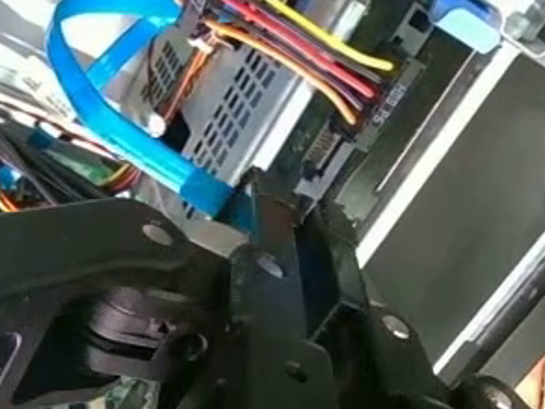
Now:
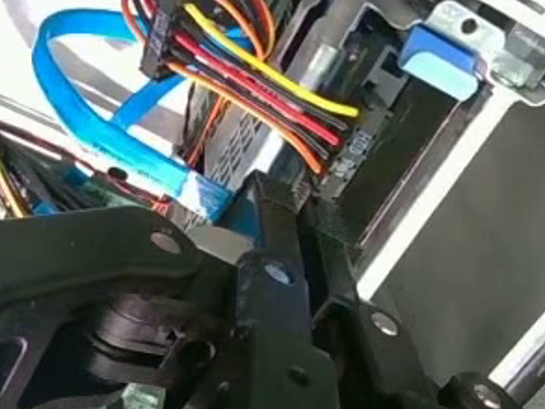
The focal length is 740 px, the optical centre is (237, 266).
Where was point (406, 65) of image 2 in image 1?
[440, 21]
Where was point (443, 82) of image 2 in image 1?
[471, 36]
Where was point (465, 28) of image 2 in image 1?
out of view
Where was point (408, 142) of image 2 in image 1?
[425, 92]
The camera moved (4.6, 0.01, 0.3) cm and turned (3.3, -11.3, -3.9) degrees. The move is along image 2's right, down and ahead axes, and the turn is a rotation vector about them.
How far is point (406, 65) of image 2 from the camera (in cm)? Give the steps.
Same point in image 1: (440, 21)
Lens distortion: small
Without the rotation = (440, 21) rotated by (-3.3, 11.3, 3.9) degrees = (619, 70)
Parallax in x = 619 − 406 = 213 px
Pixels from centre = 619 − 237 = 382 px
Depth = (focal length × move right − pixels from centre × move ahead) / parallax = (740 × 4.6 − 382 × 0.3) / 213 = (3404 − 114.6) / 213 = 3289.4 / 213 = 15.4 cm
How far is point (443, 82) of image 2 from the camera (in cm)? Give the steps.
Same point in image 1: (471, 36)
Lens distortion: small
Without the rotation = (471, 36) rotated by (-3.3, 11.3, 3.9) degrees = (654, 86)
Parallax in x = 654 − 443 = 211 px
Pixels from centre = 654 − 237 = 417 px
Depth = (focal length × move right − pixels from centre × move ahead) / parallax = (740 × 4.6 − 417 × 0.3) / 211 = (3404 − 125.1) / 211 = 3278.9 / 211 = 15.5 cm
